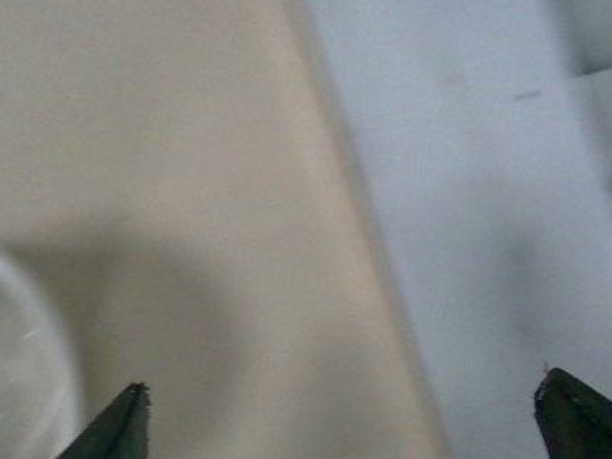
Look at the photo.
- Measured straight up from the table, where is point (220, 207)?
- It's 0.0 cm up.
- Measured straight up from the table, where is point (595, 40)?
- It's 2.5 cm up.
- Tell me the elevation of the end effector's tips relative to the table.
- I'd estimate 13.0 cm.
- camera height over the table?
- It's 22.7 cm up.
